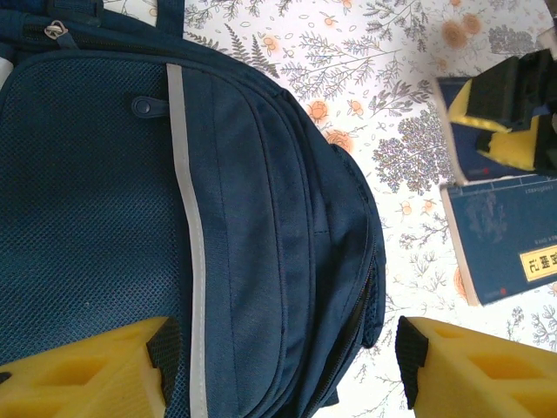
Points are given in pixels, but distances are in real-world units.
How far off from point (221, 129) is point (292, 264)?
102mm

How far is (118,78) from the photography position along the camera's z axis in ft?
0.70

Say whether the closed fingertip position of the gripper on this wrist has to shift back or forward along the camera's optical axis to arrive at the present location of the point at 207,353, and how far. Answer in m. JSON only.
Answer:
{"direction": "forward", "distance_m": 0.101}

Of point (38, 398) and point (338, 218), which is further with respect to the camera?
point (338, 218)

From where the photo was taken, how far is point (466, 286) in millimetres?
358

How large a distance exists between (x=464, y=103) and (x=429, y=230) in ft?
0.42

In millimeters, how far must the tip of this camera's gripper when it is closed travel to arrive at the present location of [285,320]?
124

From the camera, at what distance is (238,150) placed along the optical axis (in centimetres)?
22.9

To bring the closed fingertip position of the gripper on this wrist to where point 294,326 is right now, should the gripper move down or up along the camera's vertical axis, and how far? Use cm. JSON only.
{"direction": "down", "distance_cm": 4.4}

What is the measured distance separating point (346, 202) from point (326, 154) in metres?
0.04

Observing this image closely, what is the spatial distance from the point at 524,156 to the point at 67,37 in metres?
0.42

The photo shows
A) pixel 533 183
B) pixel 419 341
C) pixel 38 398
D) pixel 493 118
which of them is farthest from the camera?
pixel 533 183

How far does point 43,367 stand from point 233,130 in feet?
0.61

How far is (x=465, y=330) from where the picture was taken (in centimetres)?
7.9

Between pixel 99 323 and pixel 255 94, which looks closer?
pixel 99 323

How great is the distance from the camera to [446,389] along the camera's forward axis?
0.220ft

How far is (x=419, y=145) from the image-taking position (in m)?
0.37

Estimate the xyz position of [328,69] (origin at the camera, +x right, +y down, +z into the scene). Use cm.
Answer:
(4.9, -14.6, 35.1)

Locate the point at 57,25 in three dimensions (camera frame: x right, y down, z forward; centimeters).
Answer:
(-14.7, -12.1, 22.1)

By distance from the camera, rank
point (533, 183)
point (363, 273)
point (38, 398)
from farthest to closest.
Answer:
point (533, 183)
point (363, 273)
point (38, 398)

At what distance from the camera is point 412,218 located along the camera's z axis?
351 mm

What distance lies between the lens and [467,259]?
1.168 feet

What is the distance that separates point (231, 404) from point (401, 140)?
0.30m

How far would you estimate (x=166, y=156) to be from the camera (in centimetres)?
20.9

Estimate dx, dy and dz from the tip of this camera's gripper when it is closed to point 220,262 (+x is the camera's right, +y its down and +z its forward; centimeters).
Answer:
(-3.9, -0.2, 11.4)

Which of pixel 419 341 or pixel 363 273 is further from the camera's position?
pixel 363 273

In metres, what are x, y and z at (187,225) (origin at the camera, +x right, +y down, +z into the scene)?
(-0.056, 0.009, 0.201)
